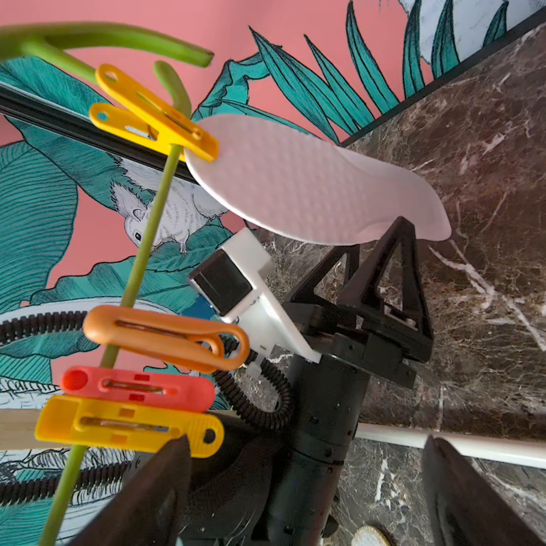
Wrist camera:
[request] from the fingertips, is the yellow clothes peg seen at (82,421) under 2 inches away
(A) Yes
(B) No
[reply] (B)
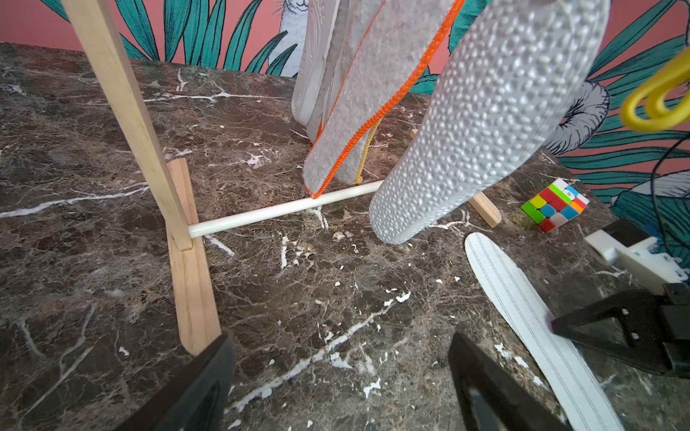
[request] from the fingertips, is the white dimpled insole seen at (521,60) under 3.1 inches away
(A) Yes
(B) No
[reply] (B)
